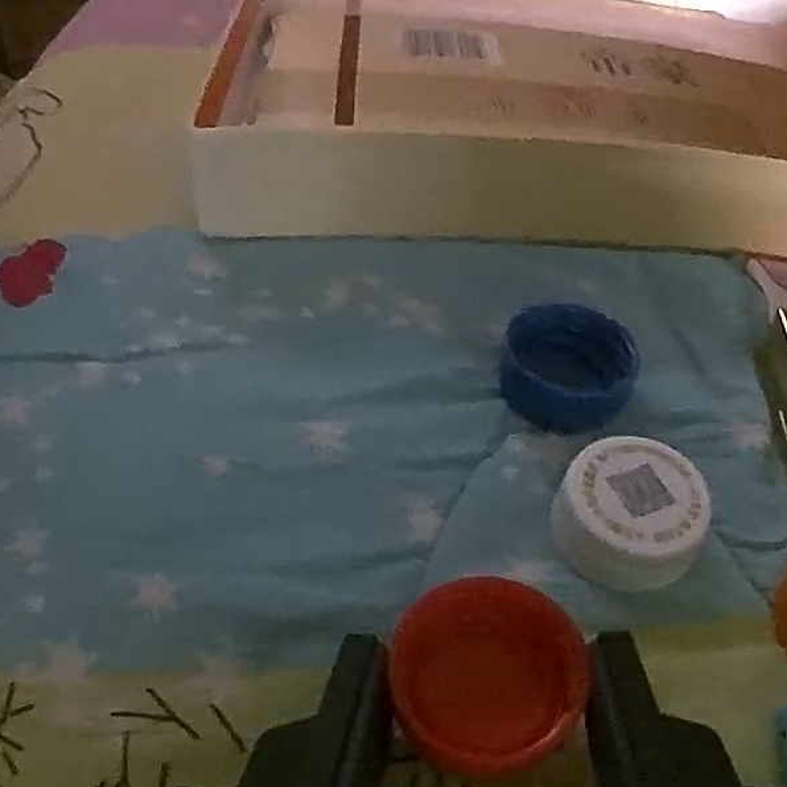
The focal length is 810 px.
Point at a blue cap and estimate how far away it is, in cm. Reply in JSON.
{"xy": [569, 362], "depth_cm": 17.7}
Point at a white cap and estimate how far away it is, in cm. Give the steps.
Pixel: (635, 505)
Endpoints: (559, 490), (706, 538)
Span in pixels = sqrt((706 - 559)**2 + (538 - 490)**2) = 155 px
Actual span ~ 2.9 cm
Distance = focal length * actual span / span in pixels = 810 * 2.9 / 155 = 15.2 cm
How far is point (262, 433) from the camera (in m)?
0.159
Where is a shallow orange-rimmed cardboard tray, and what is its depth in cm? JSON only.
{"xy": [408, 75], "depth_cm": 26.3}
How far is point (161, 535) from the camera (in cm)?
14.1
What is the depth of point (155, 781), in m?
0.112
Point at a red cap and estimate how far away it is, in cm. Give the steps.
Pixel: (489, 666)
Endpoints: (488, 577), (488, 777)
Span in pixels = 777 - 577 = 200 px
Actual span ~ 3.0 cm
Distance = focal length * actual span / span in pixels = 810 * 3.0 / 200 = 12.2 cm
